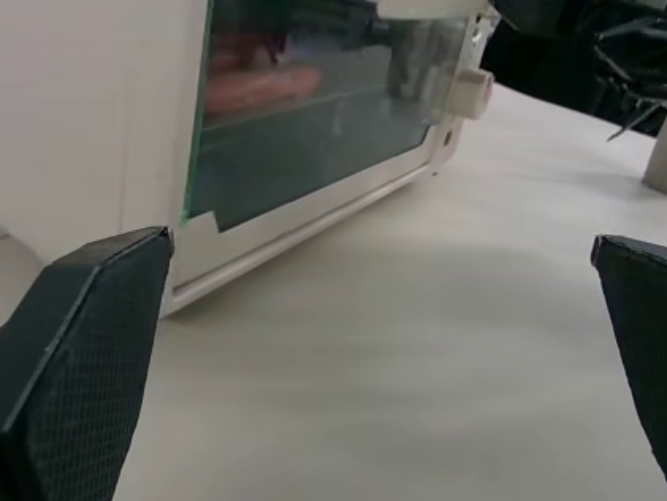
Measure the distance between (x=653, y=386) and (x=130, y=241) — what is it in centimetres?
7.5

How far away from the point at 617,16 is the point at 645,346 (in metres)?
0.28

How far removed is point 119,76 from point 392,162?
214 mm

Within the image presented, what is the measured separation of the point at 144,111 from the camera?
0.21 meters

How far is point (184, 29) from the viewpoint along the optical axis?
19.1 cm

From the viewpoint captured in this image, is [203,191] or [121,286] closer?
[121,286]

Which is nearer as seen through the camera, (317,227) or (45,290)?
(45,290)

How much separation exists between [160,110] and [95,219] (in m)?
0.05

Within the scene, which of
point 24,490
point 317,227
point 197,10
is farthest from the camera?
point 317,227

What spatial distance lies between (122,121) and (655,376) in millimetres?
182

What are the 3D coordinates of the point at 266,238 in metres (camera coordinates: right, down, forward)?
(-0.031, -0.006, 0.295)

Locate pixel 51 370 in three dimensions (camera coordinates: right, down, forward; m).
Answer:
(-0.028, 0.012, 0.063)

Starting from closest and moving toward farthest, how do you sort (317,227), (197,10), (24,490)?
(24,490) < (197,10) < (317,227)

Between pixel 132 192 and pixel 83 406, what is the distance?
6.25 inches

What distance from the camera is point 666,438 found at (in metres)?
0.08

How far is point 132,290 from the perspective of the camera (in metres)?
0.08

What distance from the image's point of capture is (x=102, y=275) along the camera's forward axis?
7.5cm

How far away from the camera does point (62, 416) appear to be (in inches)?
2.55

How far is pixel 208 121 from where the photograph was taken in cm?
21.6

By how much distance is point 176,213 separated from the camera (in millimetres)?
218

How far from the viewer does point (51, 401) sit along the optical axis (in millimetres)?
63

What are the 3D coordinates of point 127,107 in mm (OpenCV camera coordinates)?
(-69, -48, 208)

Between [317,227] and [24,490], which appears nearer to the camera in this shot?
[24,490]
